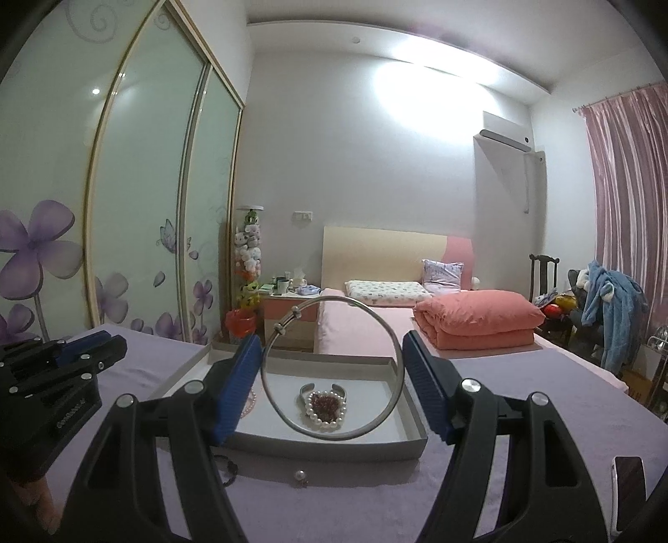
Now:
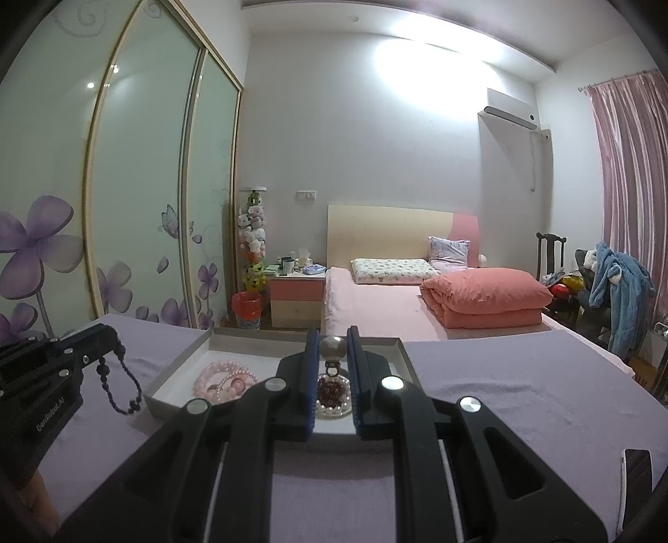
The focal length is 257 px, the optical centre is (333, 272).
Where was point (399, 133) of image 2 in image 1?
[396, 156]
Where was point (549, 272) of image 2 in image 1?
[542, 292]
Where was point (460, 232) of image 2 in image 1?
[453, 254]
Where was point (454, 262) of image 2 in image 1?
[447, 284]
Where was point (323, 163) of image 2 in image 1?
[320, 185]
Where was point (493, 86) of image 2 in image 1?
[489, 109]
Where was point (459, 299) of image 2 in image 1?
[451, 321]
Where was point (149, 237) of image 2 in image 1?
[147, 250]
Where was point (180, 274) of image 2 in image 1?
[175, 289]
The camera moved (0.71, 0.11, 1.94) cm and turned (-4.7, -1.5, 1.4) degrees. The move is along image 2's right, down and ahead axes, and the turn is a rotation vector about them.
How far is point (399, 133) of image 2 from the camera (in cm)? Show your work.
Same point in image 1: (396, 156)
Lens distortion: too large to triangulate
Depth ≈ 207.6 cm
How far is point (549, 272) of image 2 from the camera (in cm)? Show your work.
Same point in image 1: (542, 292)
Lens distortion: too large to triangulate
Depth ≈ 185.1 cm
